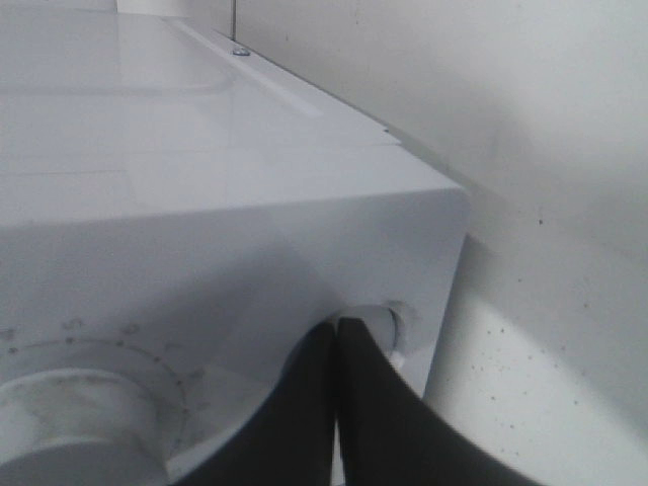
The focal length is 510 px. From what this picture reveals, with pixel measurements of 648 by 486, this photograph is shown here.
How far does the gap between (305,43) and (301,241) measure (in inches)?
6.27

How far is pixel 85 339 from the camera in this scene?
8.6 centimetres

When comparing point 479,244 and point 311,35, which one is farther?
point 311,35

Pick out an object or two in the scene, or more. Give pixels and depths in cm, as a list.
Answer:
- small round button (379,322): 11.9 cm

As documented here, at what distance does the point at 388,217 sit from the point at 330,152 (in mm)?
28

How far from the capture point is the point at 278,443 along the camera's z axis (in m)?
0.069

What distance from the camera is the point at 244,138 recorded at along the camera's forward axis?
0.126 meters

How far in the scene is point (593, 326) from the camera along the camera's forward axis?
106mm

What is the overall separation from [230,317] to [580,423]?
0.078 m

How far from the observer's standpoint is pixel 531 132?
0.119 metres

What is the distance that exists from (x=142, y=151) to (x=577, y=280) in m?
0.096

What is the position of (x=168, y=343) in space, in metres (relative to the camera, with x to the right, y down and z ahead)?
(-0.029, 0.022, 0.094)

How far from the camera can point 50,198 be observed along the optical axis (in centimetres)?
8.3

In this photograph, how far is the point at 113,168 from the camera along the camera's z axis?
0.318ft

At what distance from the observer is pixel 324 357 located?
0.321 feet

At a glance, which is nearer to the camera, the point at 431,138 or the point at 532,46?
the point at 532,46

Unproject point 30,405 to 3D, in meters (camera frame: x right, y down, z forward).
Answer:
(-0.047, 0.029, 0.081)
